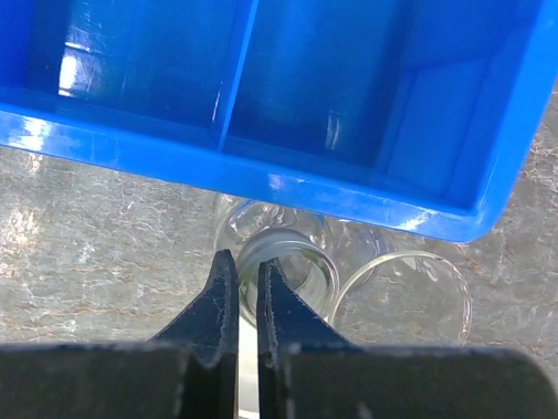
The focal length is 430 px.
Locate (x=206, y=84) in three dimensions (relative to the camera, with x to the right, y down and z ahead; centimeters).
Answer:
(-3.2, -5.6, 19.0)

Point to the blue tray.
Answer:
(237,153)

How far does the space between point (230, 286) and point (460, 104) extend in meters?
0.11

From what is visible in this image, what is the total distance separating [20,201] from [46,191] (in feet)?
0.04

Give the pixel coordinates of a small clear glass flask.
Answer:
(288, 262)

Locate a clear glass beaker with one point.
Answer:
[406, 287]

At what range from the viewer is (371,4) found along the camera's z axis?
0.20 meters

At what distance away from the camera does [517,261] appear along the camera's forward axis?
0.829 feet

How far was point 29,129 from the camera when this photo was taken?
4.21 inches

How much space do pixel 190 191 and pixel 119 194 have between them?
33mm

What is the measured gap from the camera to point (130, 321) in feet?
0.71

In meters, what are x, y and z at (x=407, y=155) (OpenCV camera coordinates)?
(0.055, -0.023, 0.187)

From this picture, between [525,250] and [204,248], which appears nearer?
[204,248]

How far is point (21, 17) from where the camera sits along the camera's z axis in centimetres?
15.8

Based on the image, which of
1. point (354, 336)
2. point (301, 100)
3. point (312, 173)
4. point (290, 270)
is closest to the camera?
point (312, 173)

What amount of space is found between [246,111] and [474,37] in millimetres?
96

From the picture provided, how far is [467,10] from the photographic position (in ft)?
0.53

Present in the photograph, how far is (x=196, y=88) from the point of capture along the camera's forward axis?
0.622ft

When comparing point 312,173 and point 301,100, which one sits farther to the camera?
point 301,100

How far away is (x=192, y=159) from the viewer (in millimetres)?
118
